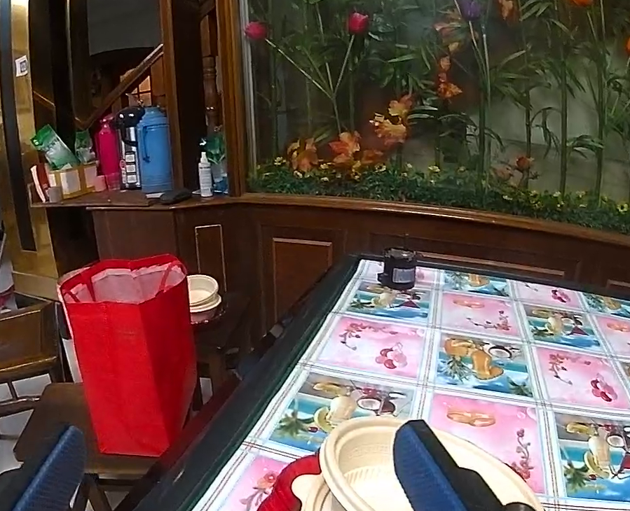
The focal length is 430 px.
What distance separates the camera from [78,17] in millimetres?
1799

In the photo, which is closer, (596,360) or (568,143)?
(596,360)

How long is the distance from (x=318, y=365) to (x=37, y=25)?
2119 mm

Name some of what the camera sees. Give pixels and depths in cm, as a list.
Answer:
- red bag (134, 352): 59.8 cm
- dark jar (398, 268): 72.0 cm

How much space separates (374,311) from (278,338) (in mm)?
163

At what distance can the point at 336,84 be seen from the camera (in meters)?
1.46

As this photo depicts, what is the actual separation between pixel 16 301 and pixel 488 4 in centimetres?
271.8

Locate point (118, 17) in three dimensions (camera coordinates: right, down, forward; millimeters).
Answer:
(-2080, -2823, 4056)

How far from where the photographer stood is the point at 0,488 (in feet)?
0.20

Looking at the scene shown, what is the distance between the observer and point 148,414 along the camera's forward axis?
63.0 cm

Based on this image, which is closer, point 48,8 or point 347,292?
point 347,292

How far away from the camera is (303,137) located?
1.56m

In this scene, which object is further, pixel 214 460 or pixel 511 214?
pixel 511 214

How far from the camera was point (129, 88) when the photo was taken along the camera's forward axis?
6.032 ft

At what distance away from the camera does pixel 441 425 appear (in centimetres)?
39.6

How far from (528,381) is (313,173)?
1.21 metres

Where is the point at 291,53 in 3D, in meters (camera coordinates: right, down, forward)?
(-0.061, -0.743, 1.466)

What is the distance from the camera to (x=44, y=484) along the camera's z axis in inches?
2.76
